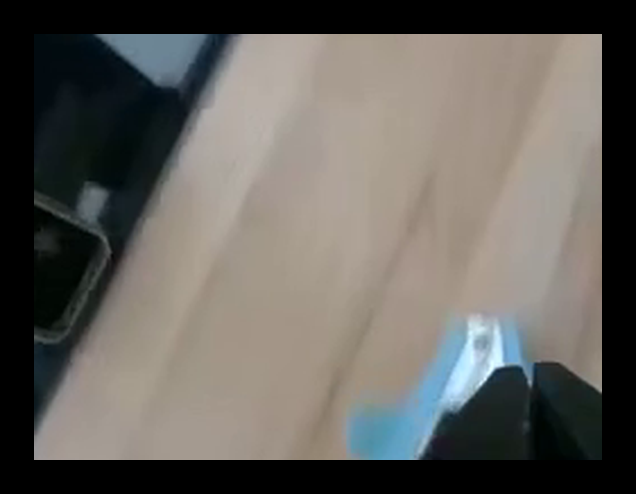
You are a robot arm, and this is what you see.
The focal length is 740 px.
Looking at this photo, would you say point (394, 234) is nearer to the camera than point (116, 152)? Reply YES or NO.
YES
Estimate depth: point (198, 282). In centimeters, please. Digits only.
27.2
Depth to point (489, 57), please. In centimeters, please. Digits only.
23.8
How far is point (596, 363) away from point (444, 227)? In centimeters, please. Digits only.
6.5
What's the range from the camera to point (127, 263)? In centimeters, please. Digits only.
29.5
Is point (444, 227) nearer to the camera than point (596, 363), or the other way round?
point (596, 363)
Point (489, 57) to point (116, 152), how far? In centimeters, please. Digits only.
15.0
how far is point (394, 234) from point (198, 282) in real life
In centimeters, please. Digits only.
7.8
